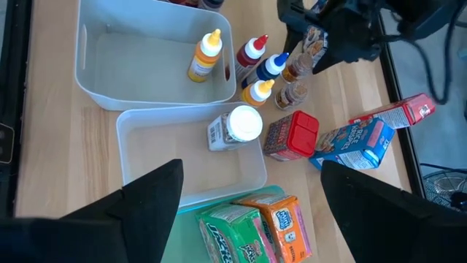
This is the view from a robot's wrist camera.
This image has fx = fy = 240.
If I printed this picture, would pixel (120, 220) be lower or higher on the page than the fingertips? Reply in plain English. Pixel (120, 220) is lower in the picture.
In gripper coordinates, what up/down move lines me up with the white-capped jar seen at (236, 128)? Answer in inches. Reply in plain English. For the arm to point straight at the white-capped jar seen at (236, 128), its up/down shift in the gripper's frame is 1.7 inches down.
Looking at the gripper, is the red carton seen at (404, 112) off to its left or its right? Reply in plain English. Relative to the gripper, the red carton seen at (404, 112) is on the right.
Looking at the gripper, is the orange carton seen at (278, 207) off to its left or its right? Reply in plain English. Relative to the gripper, the orange carton seen at (278, 207) is on the right.
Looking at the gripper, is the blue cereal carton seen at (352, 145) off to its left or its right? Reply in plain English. Relative to the gripper, the blue cereal carton seen at (352, 145) is on the right.
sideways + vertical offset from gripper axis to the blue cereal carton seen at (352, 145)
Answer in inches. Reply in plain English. The sideways and vertical offset from the gripper's axis to the blue cereal carton seen at (352, 145) is 6.9 inches right and 3.8 inches down.
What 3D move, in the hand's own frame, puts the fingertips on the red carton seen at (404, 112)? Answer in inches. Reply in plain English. The fingertips will meet the red carton seen at (404, 112) after a gripper-frame move of 11.2 inches right, 2.3 inches down and 11.5 inches forward.
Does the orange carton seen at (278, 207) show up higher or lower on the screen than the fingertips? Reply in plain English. The orange carton seen at (278, 207) is lower in the image.
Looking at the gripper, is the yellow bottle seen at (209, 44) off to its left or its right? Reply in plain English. Relative to the gripper, the yellow bottle seen at (209, 44) is on the left.
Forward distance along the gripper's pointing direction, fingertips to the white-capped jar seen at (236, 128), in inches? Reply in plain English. The approach-axis offset between the TCP and the white-capped jar seen at (236, 128) is 7.0 inches.
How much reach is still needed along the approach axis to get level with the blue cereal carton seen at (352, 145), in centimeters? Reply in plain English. Moving straight along its axis, the tool tip reaches the level of the blue cereal carton seen at (352, 145) after 24.0 centimeters.
